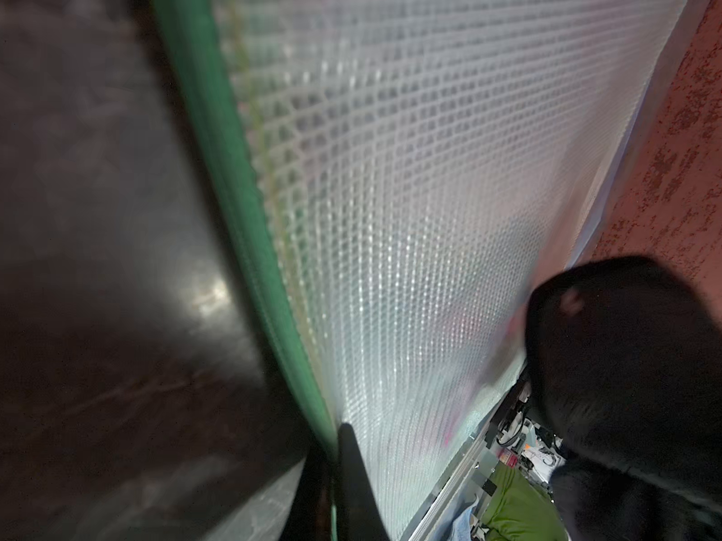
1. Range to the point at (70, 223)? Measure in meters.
Close to 0.031 m.
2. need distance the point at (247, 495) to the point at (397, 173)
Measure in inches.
Estimated: 3.2 in.
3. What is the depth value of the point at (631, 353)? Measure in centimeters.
17.1 cm.
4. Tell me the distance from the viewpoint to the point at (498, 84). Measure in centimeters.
7.6 cm or so.
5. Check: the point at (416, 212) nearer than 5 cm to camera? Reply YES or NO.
NO.
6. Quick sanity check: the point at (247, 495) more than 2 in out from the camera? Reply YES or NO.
YES.
